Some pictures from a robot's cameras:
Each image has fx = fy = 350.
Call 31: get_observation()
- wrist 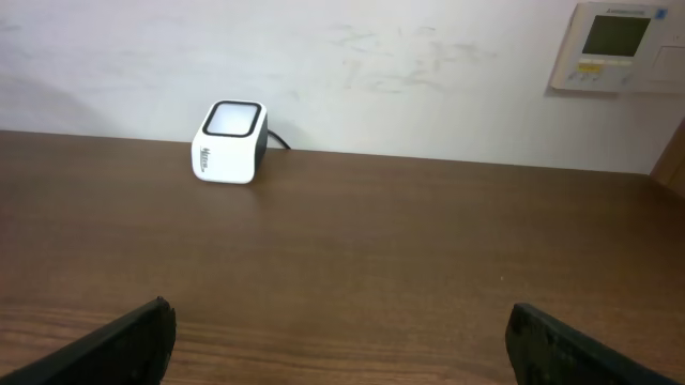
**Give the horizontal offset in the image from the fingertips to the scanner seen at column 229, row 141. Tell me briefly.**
156 mm to the left, approximately.

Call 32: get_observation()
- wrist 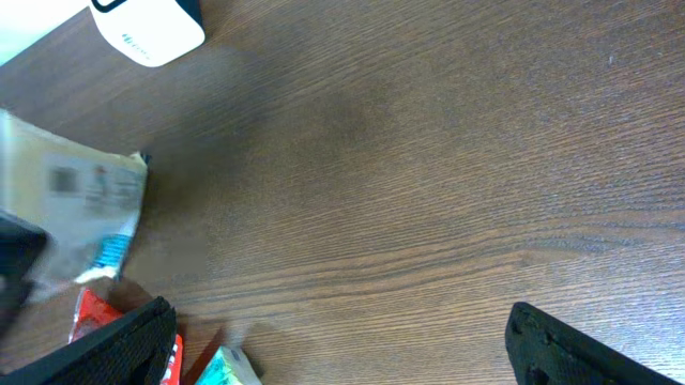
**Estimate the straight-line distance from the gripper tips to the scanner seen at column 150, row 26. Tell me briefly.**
Close to 348 mm.

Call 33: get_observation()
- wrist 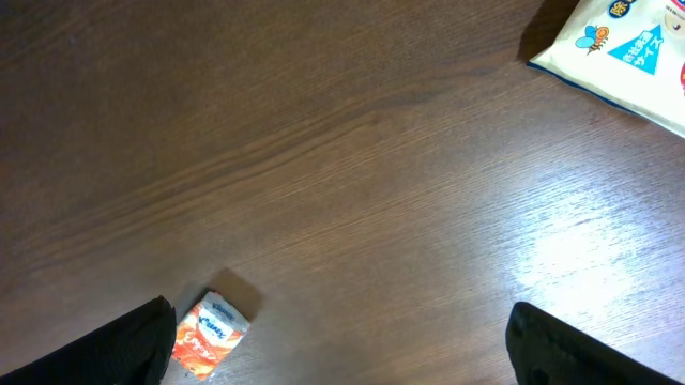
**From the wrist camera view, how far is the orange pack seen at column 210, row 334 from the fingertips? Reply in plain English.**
Around 291 mm to the orange pack seen at column 210, row 334.

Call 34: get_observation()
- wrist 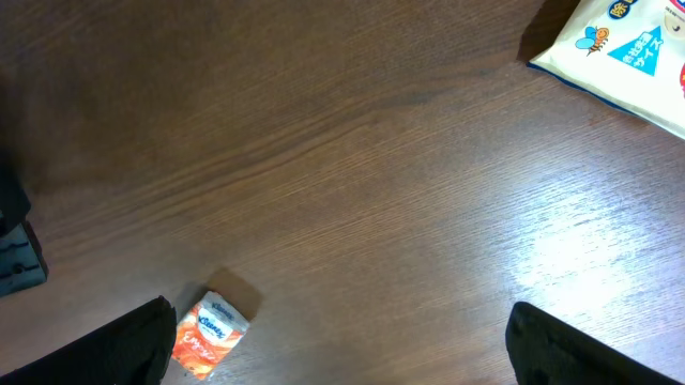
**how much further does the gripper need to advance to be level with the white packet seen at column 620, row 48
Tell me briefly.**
Approx. 186 mm.

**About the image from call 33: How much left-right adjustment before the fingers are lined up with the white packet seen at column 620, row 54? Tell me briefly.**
193 mm to the right.

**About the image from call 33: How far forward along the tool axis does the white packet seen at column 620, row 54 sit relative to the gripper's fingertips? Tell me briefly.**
Around 186 mm to go.

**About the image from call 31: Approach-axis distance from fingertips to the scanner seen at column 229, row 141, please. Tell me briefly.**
396 mm forward.

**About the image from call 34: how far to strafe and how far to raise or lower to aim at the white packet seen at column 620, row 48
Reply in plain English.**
192 mm to the right and 62 mm up in the tool frame.

